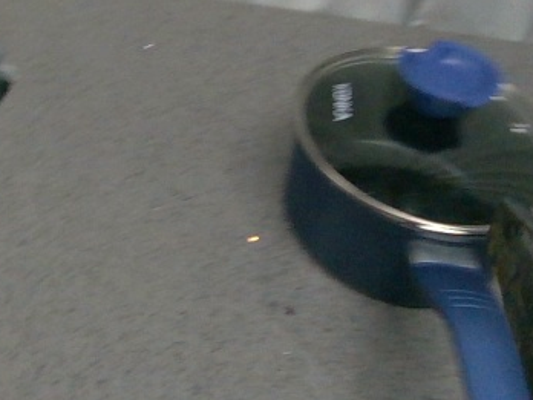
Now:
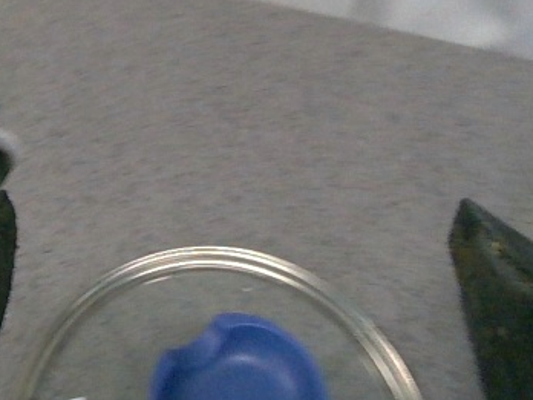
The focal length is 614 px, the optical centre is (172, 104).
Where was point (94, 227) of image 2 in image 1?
[61, 108]
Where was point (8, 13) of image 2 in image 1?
[3, 5]
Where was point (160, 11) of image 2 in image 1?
[102, 0]
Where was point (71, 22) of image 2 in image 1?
[44, 8]
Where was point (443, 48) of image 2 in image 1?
[285, 12]
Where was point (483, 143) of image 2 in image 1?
[301, 59]
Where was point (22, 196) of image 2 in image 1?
[18, 96]
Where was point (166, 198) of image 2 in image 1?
[104, 93]
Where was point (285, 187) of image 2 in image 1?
[176, 85]
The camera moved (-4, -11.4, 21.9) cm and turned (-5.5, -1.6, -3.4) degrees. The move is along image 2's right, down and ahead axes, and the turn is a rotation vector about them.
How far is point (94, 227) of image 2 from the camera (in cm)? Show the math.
In image 1: (61, 108)
Lens distortion: small
Corrected for the turn = (61, 108) rotated by (5.5, 1.6, 3.4) degrees = (80, 43)
Disparity in y = 43 - 227 = -184 px
Pixels from centre = 43 - 104 = -61 px
Depth = (focal length · move down - pixels from centre · move ahead) / disparity = (614 · (-11.4) - (-61) · 21.9) / (-184) = (-6999.6 - (-1335.9)) / (-184) = -5663.7 / (-184) = 30.8 cm
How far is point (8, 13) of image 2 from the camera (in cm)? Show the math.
In image 1: (3, 5)
Lens distortion: small
Corrected for the turn = (3, 5) rotated by (5.5, 1.6, 3.4) degrees = (26, -65)
Disparity in y = -65 - 13 = -78 px
Pixels from centre = -65 - 104 = -169 px
Depth = (focal length · move down - pixels from centre · move ahead) / disparity = (614 · (-11.4) - (-169) · 21.9) / (-78) = (-6999.6 - (-3701.1)) / (-78) = -3298.5 / (-78) = 42.3 cm
